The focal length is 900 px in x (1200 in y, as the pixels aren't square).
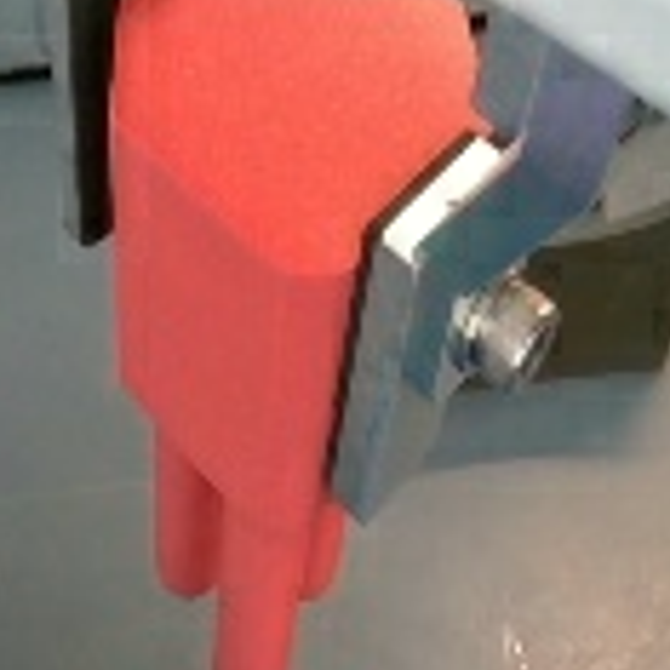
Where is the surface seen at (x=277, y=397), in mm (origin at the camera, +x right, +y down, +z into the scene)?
(-8, 6, 122)

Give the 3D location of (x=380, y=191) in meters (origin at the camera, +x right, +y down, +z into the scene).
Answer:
(0.005, -0.013, 0.121)

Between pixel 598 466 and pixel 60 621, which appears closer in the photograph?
pixel 60 621

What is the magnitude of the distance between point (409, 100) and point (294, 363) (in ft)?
0.112

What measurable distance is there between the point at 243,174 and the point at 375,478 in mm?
37

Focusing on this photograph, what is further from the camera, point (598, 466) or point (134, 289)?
point (598, 466)

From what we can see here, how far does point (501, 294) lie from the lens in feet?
0.375

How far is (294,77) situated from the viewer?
0.132 m

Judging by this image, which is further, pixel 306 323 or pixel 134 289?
pixel 134 289

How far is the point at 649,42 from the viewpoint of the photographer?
0.239ft

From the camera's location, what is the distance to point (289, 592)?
0.163m

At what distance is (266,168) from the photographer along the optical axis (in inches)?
4.75

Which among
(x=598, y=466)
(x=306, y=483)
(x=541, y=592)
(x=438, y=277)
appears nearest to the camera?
(x=438, y=277)

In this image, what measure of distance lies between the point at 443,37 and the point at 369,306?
0.042 m

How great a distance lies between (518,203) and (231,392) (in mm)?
44

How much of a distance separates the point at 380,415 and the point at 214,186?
0.103 feet

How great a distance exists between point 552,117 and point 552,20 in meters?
0.025

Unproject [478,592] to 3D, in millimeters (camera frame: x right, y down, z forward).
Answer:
(54, 74, 347)

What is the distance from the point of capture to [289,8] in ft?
0.467

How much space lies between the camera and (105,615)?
327 millimetres

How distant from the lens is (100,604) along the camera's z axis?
0.330 m

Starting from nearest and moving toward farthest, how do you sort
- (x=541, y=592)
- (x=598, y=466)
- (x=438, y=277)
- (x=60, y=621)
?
(x=438, y=277) < (x=60, y=621) < (x=541, y=592) < (x=598, y=466)

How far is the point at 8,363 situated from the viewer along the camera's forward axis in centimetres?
40.1
